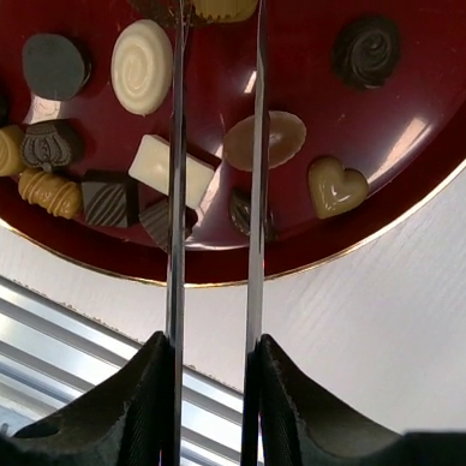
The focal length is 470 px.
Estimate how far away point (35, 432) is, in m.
0.072
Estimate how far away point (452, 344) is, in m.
0.261
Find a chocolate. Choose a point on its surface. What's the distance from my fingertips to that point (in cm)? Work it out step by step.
Where the fingertips would meet: at (212, 344), depth ≈ 14.9 cm
Chocolate: at (144, 66), depth ≈ 20.2 cm
Ahead = object depth − fingertip depth = 20.2 − 14.9 = 5.3 cm
Right of the fingertips ≈ -3.0 cm
Down from the fingertips ≈ -11.3 cm
Straight-line distance = √(ahead² + right² + down²) = √(5.3² + (-3.0)² + (-11.3)²) = 12.8 cm
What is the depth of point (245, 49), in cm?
20.7
